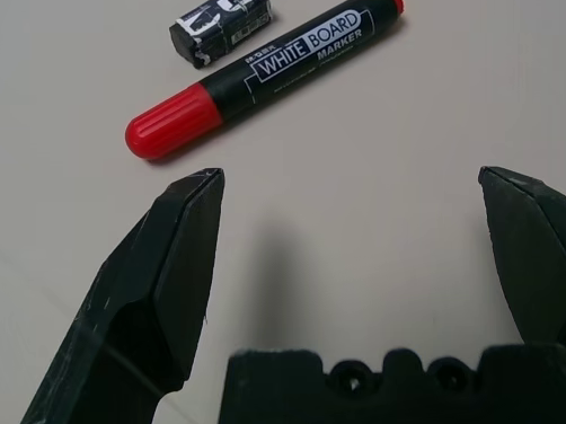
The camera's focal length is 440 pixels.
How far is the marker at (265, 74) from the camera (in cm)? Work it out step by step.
Real size ~ 12.4 cm
Endpoints: (129, 148), (403, 0)
Size in the image = sqrt((403 - 129)**2 + (148 - 0)**2) = 311 px
Distance = focal length * real size / size in the image = 440 * 12.4 / 311 = 17.5 cm
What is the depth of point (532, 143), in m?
0.175
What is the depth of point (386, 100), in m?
0.181
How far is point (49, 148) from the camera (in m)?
0.168
